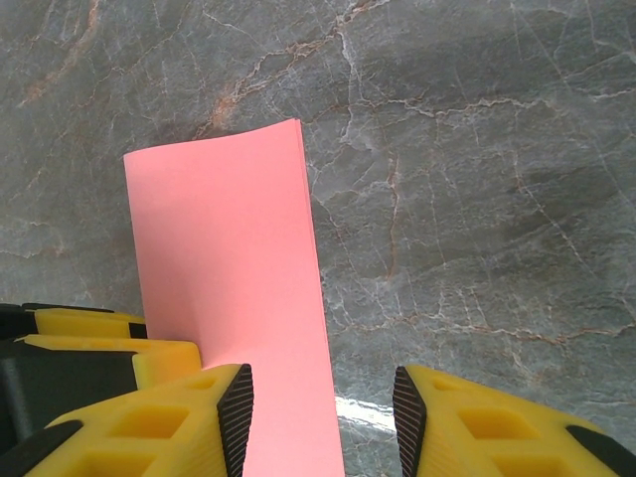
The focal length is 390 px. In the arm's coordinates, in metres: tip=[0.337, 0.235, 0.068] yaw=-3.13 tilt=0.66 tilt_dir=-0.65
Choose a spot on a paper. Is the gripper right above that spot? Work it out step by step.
Paper: at (230, 288)
Where the gripper would land: (399, 326)
Error right in the image ≈ -0.074 m
Error up in the image ≈ 0.008 m
Image right, in the arm's axes = (cos(yaw), sin(yaw)) = (cos(-3.13), sin(-3.13)) = (-1.000, -0.012)
Image up, in the arm's axes = (-sin(yaw), cos(yaw)) = (0.012, -1.000)
Move = error right × image right + error up × image up = -0.074 × (-1.000, -0.012) + 0.008 × (0.012, -1.000) = (0.074, -0.007) m
Target = tip + move = (0.337, 0.235) + (0.074, -0.007) = (0.411, 0.228) m
Distance to move = √(0.074² + (-0.007)²) = 0.074 m
Lined up (within 0.02 m)? 0.074 ≥ 0.02, so no
